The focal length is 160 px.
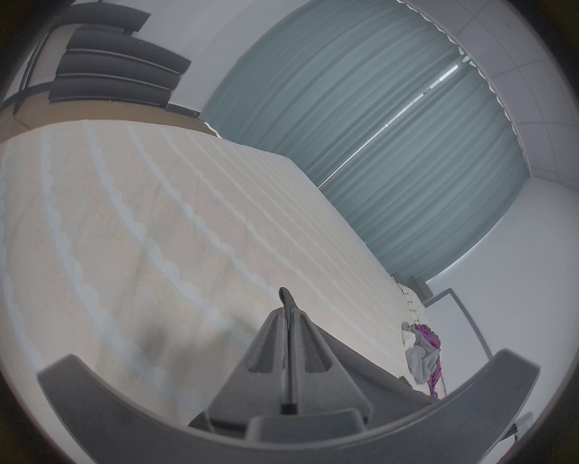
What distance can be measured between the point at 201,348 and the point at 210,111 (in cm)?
212.6

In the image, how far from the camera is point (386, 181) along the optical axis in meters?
1.224

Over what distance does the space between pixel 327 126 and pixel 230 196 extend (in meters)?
1.318

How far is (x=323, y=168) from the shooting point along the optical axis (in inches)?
52.05

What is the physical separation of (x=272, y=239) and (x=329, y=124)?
4.428 feet

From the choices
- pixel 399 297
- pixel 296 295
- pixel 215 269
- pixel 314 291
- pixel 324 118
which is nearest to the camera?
pixel 215 269

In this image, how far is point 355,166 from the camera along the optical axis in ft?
4.106

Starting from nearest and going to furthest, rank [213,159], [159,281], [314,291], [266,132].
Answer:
[159,281], [314,291], [213,159], [266,132]

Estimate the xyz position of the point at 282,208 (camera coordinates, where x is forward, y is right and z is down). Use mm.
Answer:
(420, -20, -63)

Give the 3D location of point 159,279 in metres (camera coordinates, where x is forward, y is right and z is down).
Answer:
(0.117, -0.121, 0.044)

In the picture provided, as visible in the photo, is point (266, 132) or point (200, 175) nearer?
point (200, 175)

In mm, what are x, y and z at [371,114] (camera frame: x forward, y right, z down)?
(1049, 704, -1010)

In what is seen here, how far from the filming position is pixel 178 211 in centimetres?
17.8

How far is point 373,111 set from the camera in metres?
1.036

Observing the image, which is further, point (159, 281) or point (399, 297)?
point (399, 297)

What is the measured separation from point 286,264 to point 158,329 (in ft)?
0.709

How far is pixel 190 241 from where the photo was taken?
0.168m

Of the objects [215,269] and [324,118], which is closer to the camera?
[215,269]

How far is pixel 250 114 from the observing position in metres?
1.302

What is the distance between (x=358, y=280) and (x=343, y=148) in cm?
116.5

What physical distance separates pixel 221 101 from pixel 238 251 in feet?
6.395

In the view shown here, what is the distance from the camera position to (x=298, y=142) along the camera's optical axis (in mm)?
1294

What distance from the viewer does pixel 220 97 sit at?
1300 mm
